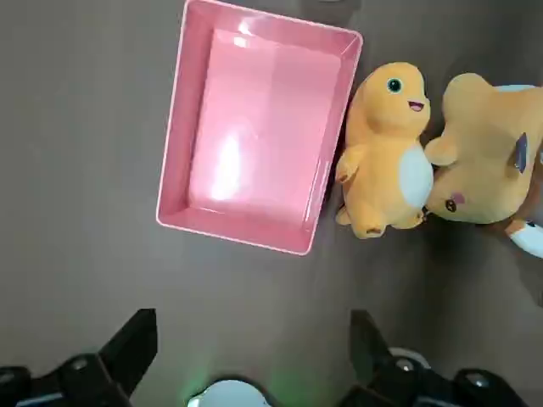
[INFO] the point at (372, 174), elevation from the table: 11.1 centimetres
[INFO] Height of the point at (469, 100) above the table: 10.4 centimetres
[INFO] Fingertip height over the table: 43.1 centimetres
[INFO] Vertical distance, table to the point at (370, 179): 11.1 centimetres
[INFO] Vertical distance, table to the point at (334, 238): 0.0 centimetres
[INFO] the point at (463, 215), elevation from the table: 10.0 centimetres
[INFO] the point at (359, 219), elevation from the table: 11.3 centimetres
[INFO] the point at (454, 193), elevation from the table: 10.0 centimetres
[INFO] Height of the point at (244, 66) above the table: 0.0 centimetres
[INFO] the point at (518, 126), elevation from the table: 13.8 centimetres
